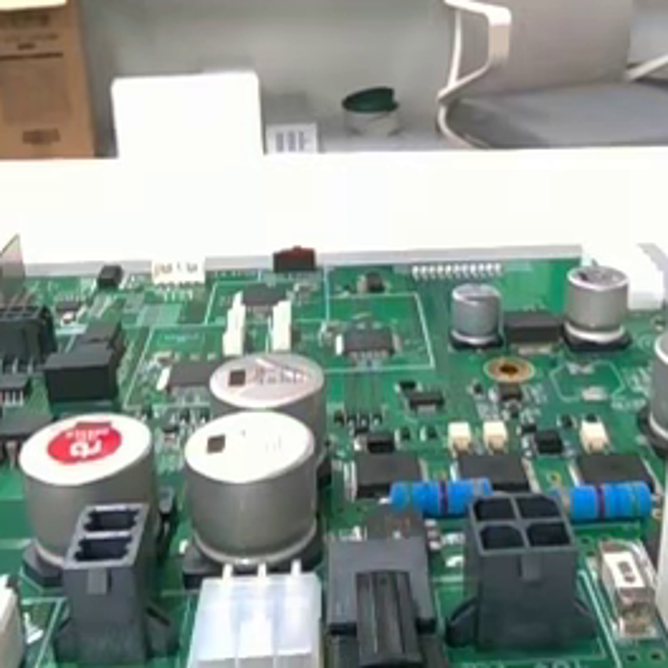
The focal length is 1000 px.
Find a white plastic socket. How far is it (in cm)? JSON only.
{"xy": [256, 646], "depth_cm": 11.2}
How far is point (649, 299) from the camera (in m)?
0.22
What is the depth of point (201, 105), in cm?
241.8
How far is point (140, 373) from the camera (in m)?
0.20
